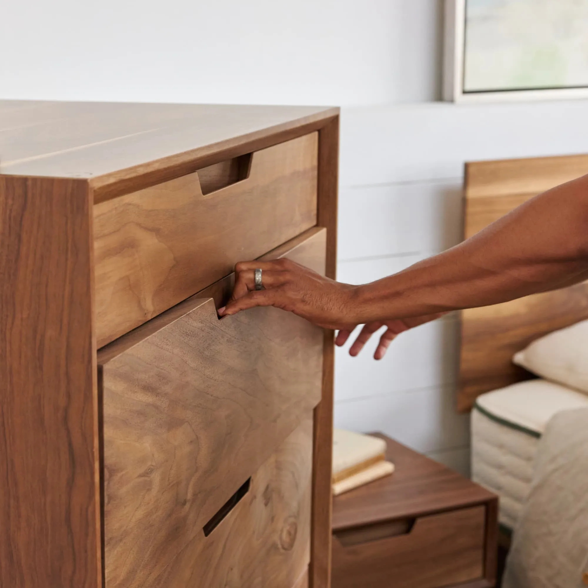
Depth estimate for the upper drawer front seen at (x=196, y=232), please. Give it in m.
1.339 metres.
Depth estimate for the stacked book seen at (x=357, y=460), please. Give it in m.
2.397 metres.
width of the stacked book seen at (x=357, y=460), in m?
0.134 metres.
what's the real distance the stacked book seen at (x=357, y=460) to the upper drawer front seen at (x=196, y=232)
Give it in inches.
45.5 inches.
